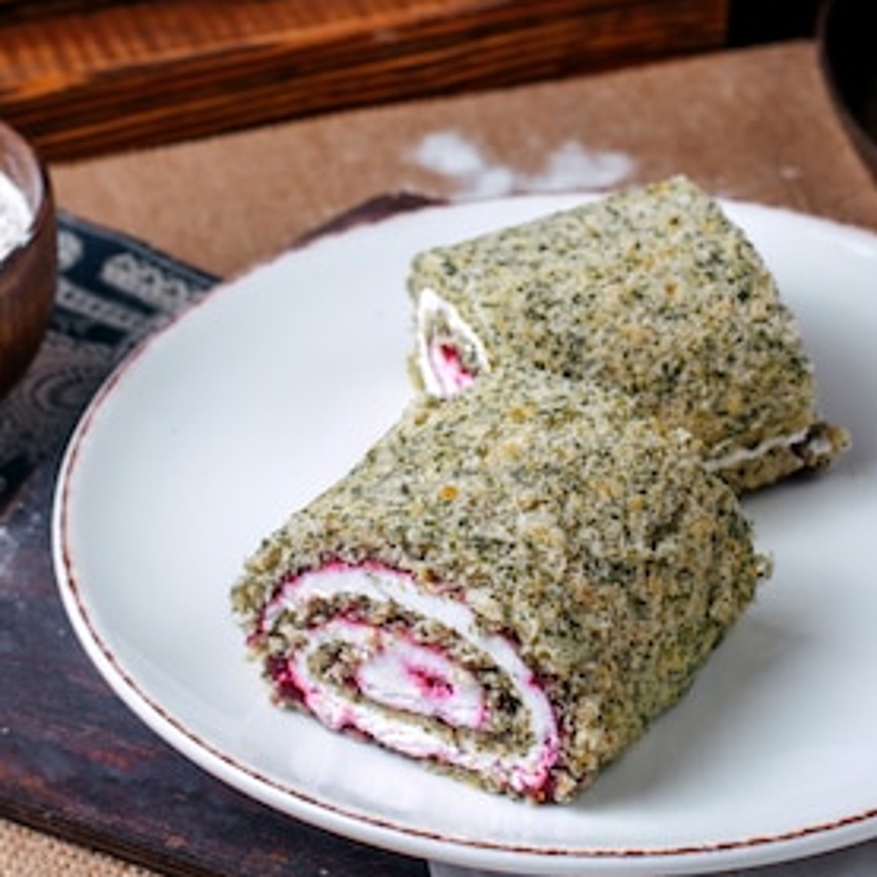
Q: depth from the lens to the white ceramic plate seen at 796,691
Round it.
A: 87 centimetres
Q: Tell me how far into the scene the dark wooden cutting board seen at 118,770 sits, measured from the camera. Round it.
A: 88 centimetres
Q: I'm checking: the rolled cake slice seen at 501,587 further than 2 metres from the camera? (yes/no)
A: no
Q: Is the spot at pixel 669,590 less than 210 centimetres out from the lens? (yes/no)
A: yes
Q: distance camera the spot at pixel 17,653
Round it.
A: 91 centimetres
